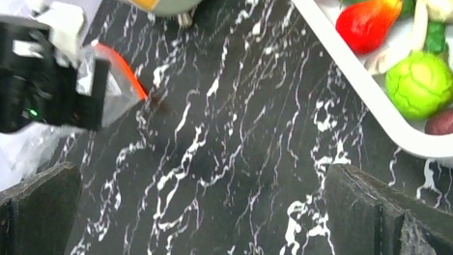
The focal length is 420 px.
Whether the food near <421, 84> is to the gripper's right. Yes
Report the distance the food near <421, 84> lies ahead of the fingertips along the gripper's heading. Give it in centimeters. 20.3 cm
